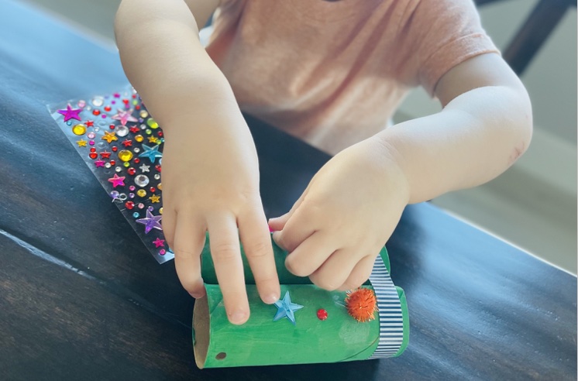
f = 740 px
The real width of the orange pom pom at (361,304) is roughly 15 millimeters.
From the lens, the gem sticker sheet at (122,158) is about 418 millimeters away.
End to end, the green painted toilet paper roll at (283,332) spans about 100 millimeters.
